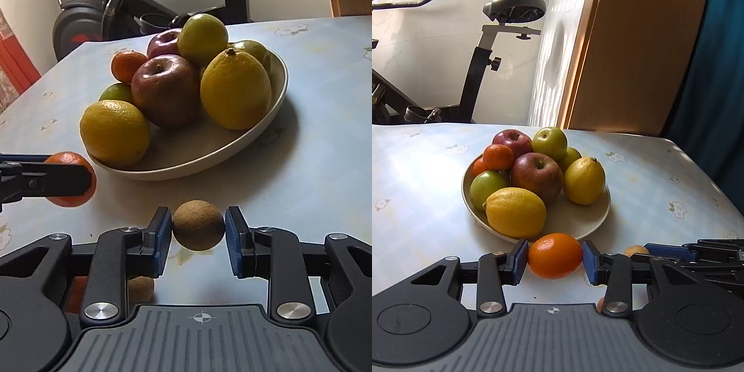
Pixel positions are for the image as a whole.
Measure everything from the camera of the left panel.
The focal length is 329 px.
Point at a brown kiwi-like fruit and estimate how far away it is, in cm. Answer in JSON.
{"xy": [198, 224], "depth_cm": 13.5}
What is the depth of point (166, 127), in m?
0.28
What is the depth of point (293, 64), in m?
0.33
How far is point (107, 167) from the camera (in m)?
0.25
